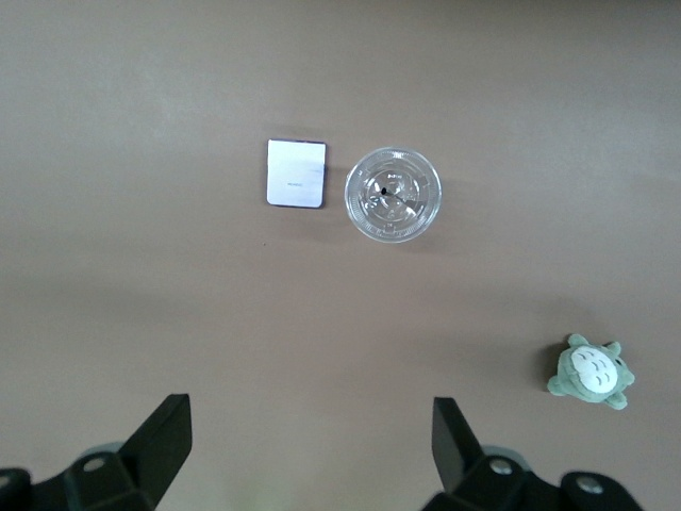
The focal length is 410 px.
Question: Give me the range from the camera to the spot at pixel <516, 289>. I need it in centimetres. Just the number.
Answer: 58.6

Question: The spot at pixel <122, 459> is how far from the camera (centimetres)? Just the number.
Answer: 11.3

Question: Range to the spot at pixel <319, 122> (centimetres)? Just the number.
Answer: 54.8

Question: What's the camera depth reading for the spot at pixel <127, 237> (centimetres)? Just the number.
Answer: 58.2

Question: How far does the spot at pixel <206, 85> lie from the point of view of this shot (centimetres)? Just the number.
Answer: 54.1

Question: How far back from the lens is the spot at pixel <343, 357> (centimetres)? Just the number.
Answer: 61.1

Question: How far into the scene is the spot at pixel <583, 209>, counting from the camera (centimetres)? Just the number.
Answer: 56.3

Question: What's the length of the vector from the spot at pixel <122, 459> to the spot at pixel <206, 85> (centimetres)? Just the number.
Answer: 52.7

